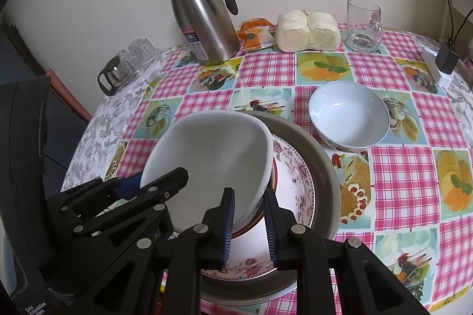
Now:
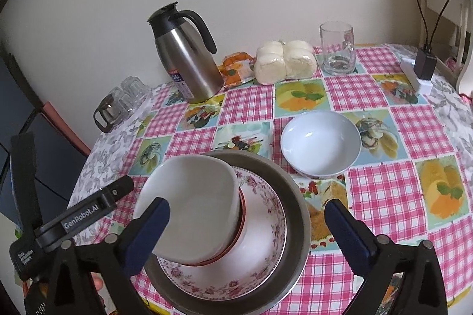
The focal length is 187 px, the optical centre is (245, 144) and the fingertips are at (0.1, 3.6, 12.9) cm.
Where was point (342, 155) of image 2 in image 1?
[369, 130]
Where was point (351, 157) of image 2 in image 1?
[377, 133]
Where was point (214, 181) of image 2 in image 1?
[243, 141]
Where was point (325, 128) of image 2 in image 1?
[353, 100]
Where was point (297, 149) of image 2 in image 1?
[325, 118]
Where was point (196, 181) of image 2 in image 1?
[220, 140]
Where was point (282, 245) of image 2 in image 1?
[309, 219]
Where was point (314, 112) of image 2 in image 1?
[341, 82]
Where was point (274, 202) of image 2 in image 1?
[302, 171]
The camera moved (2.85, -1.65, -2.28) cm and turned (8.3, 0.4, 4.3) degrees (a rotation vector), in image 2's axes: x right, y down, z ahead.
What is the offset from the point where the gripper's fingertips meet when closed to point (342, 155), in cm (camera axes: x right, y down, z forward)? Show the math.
Same point in image 1: (369, 130)
Lens distortion: too large to triangulate
Depth ≈ 25.1 cm
Right of the camera ≈ 14.5 cm
Down from the camera ≈ 1.6 cm
From the fingertips = (right, down, depth) − fingertips = (14.5, 1.6, 25.1) − (0.1, 3.6, 12.9) = (14.4, -2.0, 12.2) cm
Is that point where the fingertips would close? no
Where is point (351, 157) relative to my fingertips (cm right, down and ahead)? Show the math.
Same point in image 1: (377, 133)
Lens distortion: too large to triangulate
Depth ≈ 22.3 cm
Right of the camera ≈ 14.2 cm
Down from the camera ≈ 1.7 cm
From the fingertips = (right, down, depth) − fingertips = (14.2, 1.7, 22.3) − (0.1, 3.6, 12.9) = (14.1, -1.9, 9.4) cm
Is that point where the fingertips would close? no
